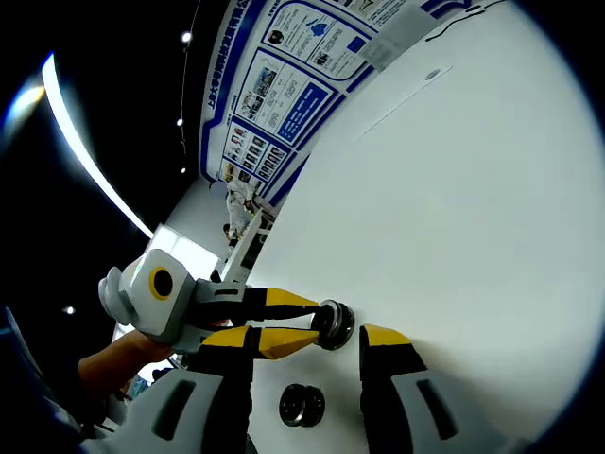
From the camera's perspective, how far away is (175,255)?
3.533 metres

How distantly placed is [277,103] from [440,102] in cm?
250.4

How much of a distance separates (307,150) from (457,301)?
292.4 centimetres

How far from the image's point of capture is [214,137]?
2970 mm

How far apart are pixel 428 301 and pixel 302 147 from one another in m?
2.907

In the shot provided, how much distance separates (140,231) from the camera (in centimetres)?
300.7

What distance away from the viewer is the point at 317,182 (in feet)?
1.685

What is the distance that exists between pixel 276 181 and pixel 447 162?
11.986ft

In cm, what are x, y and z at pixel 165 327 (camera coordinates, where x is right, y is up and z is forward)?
(-11.5, -7.7, 12.1)

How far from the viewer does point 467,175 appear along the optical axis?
0.370ft

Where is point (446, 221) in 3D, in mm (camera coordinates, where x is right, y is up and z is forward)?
(100, 9, 118)

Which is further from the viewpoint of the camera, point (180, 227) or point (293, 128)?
point (180, 227)

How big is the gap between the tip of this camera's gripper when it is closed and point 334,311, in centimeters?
3.2

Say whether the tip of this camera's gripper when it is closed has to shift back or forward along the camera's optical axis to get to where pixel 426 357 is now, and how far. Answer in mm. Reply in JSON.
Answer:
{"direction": "back", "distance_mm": 44}

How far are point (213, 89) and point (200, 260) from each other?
3232 mm

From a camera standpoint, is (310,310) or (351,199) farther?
(351,199)

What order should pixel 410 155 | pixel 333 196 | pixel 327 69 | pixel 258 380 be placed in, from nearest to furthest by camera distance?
pixel 410 155
pixel 258 380
pixel 333 196
pixel 327 69

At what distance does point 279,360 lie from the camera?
210mm

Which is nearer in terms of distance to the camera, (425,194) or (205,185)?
(425,194)

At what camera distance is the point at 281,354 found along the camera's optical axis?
133 mm

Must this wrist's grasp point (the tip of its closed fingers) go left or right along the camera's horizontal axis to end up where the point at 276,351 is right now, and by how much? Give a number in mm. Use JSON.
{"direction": "left", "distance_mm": 26}

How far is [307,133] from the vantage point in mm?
2453

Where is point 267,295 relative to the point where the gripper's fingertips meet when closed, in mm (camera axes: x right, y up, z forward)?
(-39, 7, 45)

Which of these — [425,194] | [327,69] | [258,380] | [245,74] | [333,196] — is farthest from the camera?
[245,74]

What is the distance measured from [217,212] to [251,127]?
227.4 centimetres

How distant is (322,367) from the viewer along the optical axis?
0.147 meters

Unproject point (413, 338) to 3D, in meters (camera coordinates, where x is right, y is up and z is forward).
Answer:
(0.065, -0.063, 0.097)
